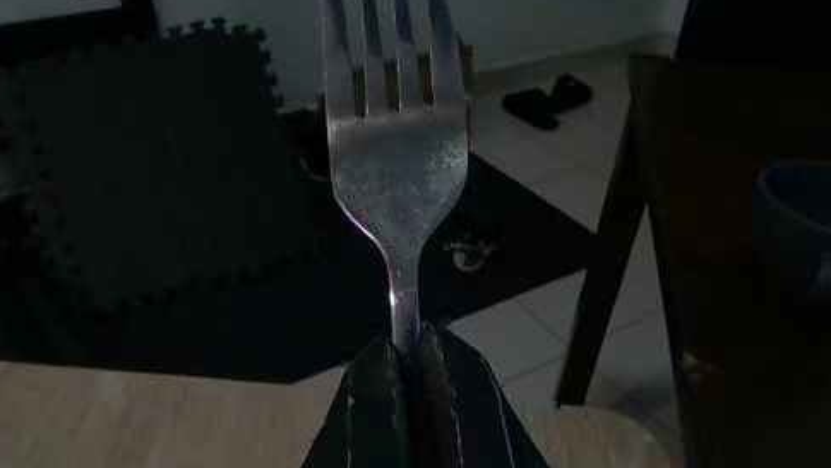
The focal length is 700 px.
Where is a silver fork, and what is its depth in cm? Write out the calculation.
Position in the image: (396, 160)
Edges: (328, 122), (465, 111)
Span in the image = √((465 − 328)² + (122 − 111)²) = 137 px
Physical span ≈ 2.4 cm
Depth = focal length × physical span ÷ span in the image = 700 × 2.4 ÷ 137 = 12.3 cm
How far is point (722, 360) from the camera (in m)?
0.394
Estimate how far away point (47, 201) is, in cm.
124.1
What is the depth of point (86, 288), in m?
1.267
